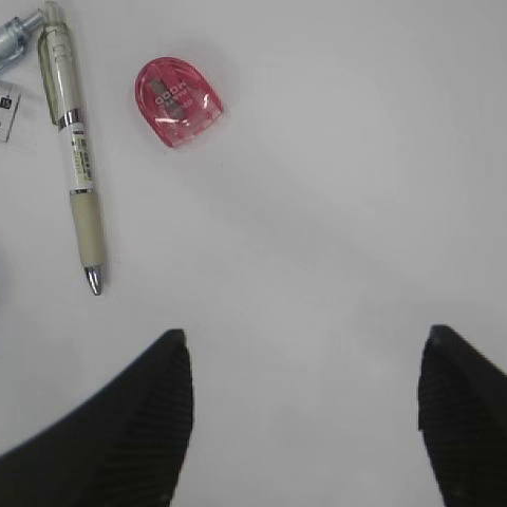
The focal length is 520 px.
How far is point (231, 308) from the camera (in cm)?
29.1
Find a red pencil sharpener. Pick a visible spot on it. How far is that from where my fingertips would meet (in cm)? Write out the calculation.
Where the fingertips would meet: at (304, 342), depth ≈ 12.1 cm
Red pencil sharpener: at (179, 105), depth ≈ 26.6 cm
Forward = object depth − fingertip depth = 26.6 − 12.1 = 14.5 cm
Right of the fingertips ≈ -6.6 cm
Down from the fingertips ≈ -9.1 cm
Total distance = √(forward² + right² + down²) = √(14.5² + (-6.6)² + (-9.1)²) = 18.3 cm
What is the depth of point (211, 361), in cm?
29.1
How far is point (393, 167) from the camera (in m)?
0.299
